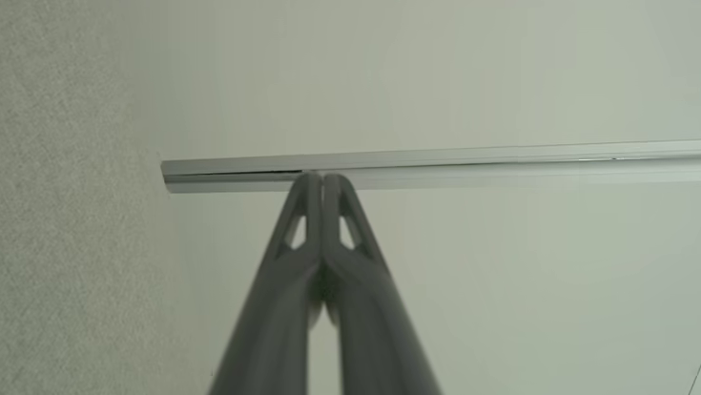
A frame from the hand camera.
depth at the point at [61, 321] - 246 mm
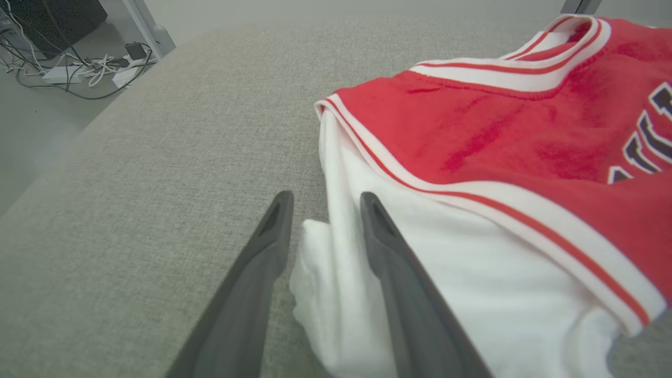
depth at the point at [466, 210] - 107 mm
